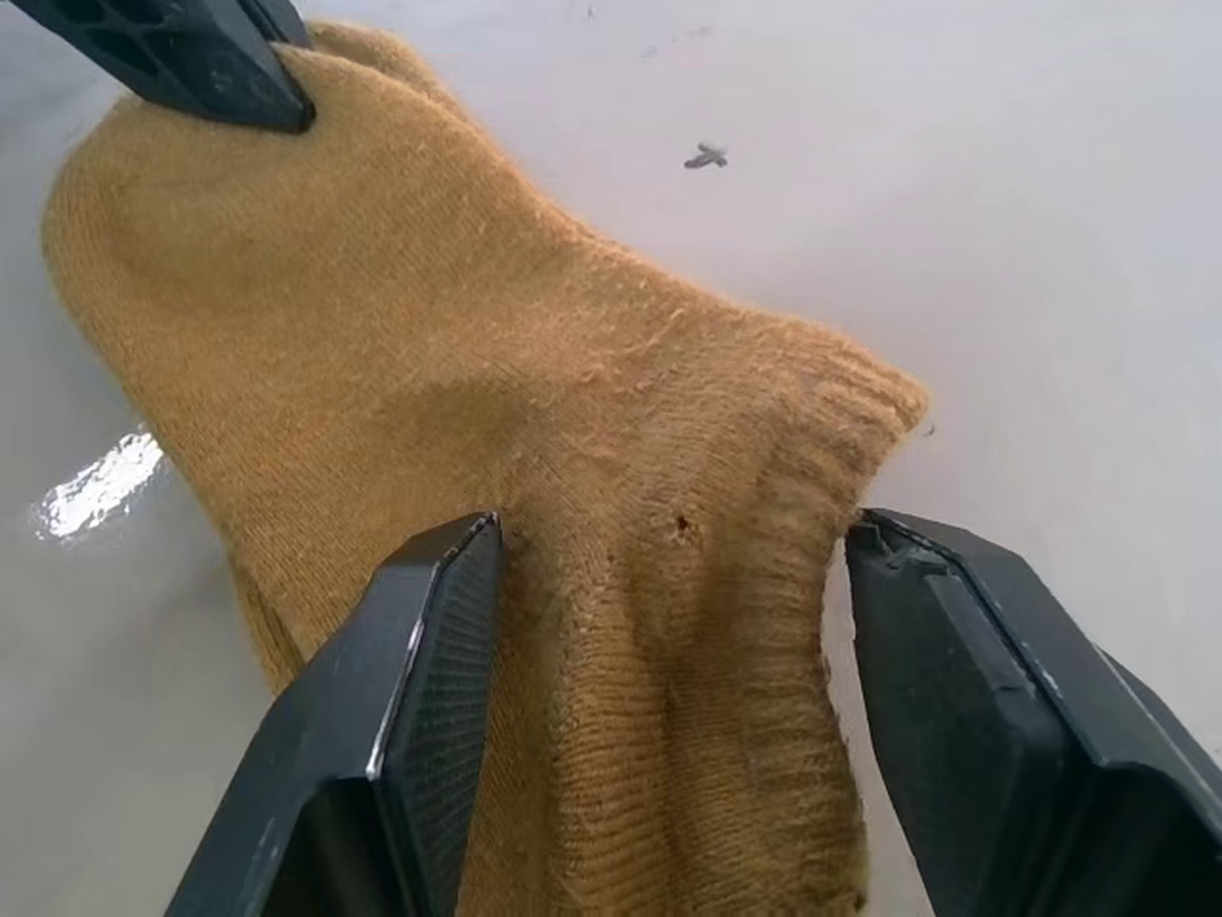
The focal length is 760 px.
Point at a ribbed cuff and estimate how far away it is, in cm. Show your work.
Position in the image: (787, 593)
Endpoints: (784, 861), (846, 351)
Size in pixels = √((846 - 784)² + (861 - 351)²) = 514 px
True size ≈ 5.8 cm
Depth = focal length × true size / size in pixels = 760 × 5.8 / 514 = 8.6 cm
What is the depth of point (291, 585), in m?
0.103
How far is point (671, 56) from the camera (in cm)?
17.1
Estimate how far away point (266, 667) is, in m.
0.106
